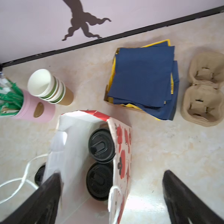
In the pointing direction, the distance still to close between the jaws and the brown pulp cup carrier near 206,89 is 0.288 metres.
Relative to my fingers, the brown pulp cup carrier near 206,89 is on my right.
